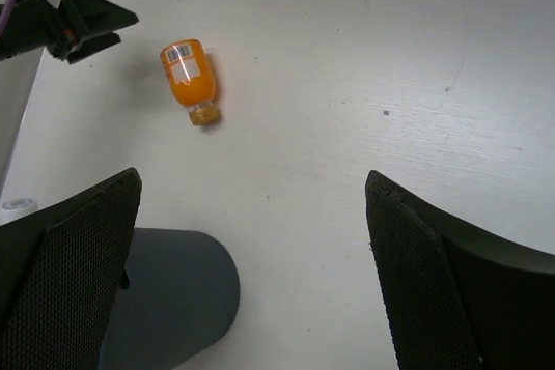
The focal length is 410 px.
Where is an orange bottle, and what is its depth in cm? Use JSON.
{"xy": [184, 60], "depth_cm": 56.9}
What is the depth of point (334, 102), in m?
0.530
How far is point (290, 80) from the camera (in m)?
0.564
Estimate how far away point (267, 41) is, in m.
0.593
